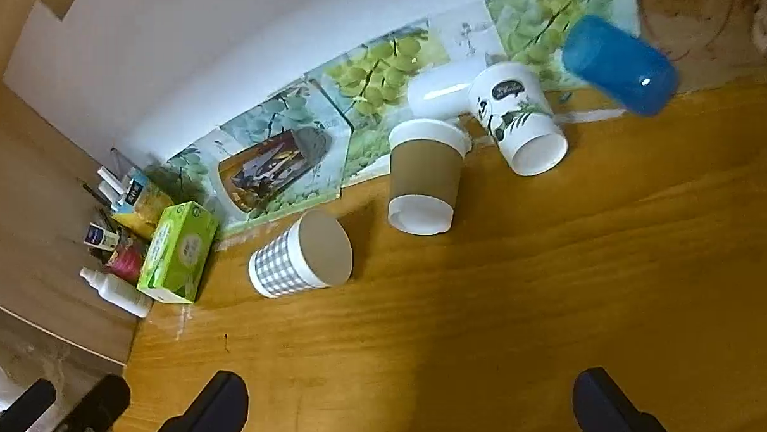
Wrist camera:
The white panda cup seen at (509,102) is the target; the vertical direction the green tissue box seen at (182,239) needs to travel in the image is up.
As the camera sees it, getting the green tissue box seen at (182,239) to the brown paper cup seen at (428,151) takes a move of 12.3 inches right, 2.4 inches up and 5.4 inches back.
Which way the white panda cup seen at (509,102) moves to reach the green tissue box seen at (182,239), left or right in the image: left.
